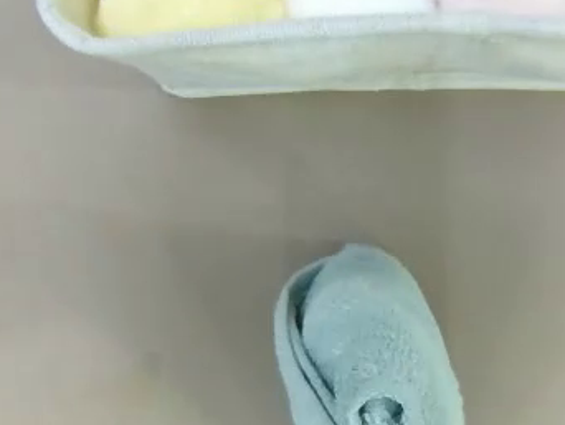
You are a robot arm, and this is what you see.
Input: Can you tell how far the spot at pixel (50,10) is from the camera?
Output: It's 18.5 centimeters away.
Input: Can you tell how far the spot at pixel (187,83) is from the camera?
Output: It's 28.5 centimeters away.
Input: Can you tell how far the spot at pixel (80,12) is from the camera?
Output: It's 20.9 centimeters away.
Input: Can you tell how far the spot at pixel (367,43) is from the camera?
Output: It's 19.3 centimeters away.
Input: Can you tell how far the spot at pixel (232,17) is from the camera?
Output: It's 22.5 centimeters away.
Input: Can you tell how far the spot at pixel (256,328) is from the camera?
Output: It's 33.9 centimeters away.
